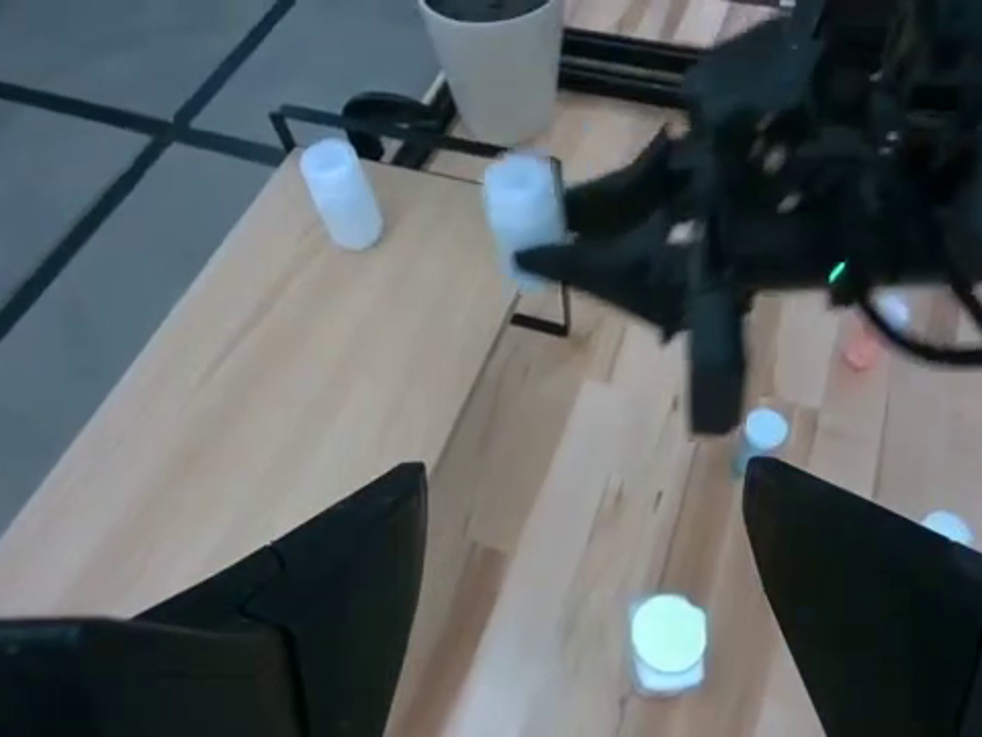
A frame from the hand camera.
How far must the end effector travel sideways and vertically to aim directly at the round white cap at (670, 623)? Answer in centimeters. Digits only. Count left and down as positive.
Answer:
-6.6, 18.7
Please report the left/right offset of the chunky white bottle at (334, 172) from the gripper. Answer in centimeters. Digits only. Count left as positive.
Answer:
11.6
If the hand keeps moving straight where it points, how far until the fingertips are level with the round white cap at (670, 623)? Answer in centimeters. Digits only.
Answer:
18.7
How far past the fingertips, in the pointing direction, is the chunky white bottle at (334, 172)? Answer in centimeters. Digits only.
Answer:
28.5
how far is the chunky white bottle at (334, 172) off the gripper line vertically in the hand cam
Answer in centimeters. Digits only. Use signs: + is down.
Answer:
-3.6
